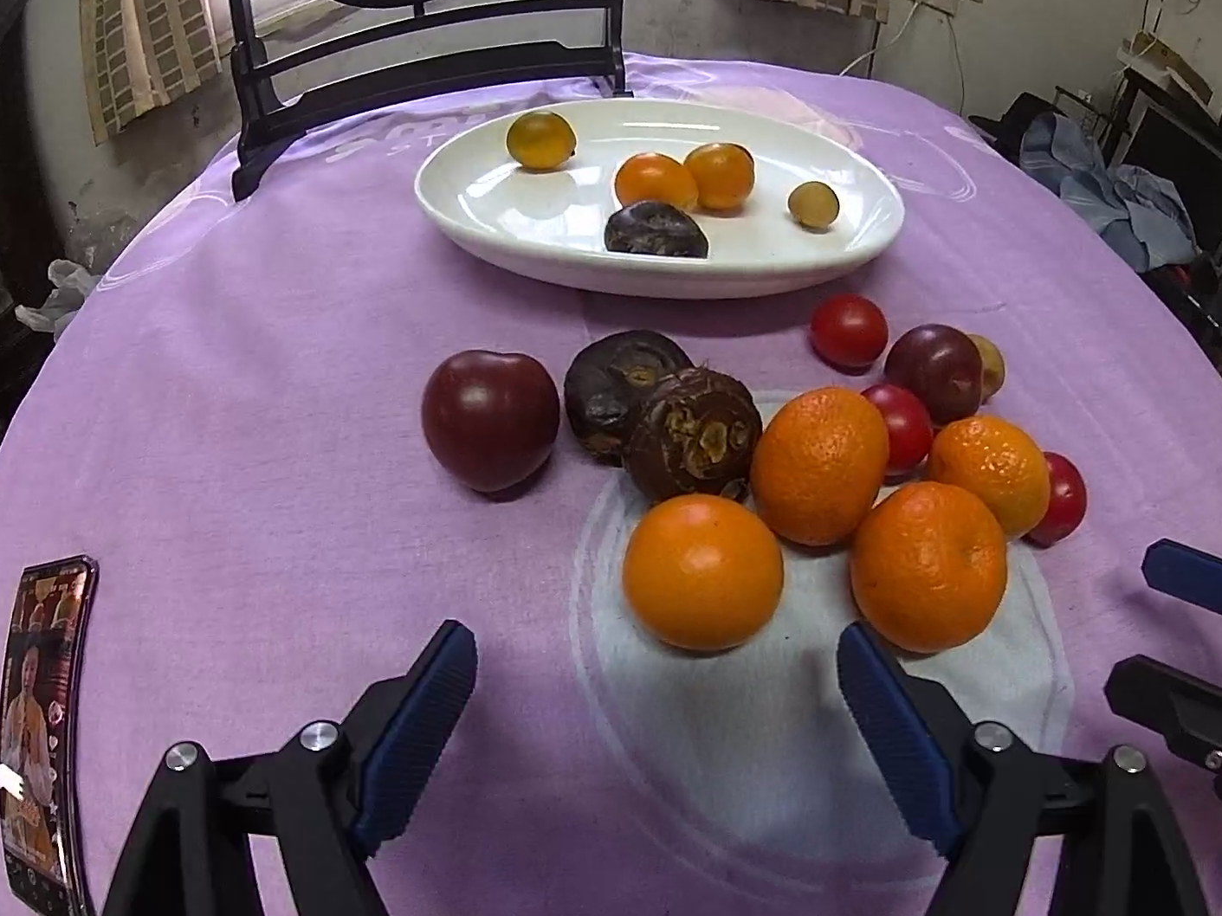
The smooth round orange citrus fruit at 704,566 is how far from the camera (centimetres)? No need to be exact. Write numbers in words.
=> Eleven centimetres.
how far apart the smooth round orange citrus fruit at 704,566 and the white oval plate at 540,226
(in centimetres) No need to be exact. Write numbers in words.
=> Twenty centimetres.
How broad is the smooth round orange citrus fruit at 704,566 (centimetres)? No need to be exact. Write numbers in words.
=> Four centimetres.
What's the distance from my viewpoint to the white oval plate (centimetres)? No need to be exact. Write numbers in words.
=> Twenty-four centimetres.
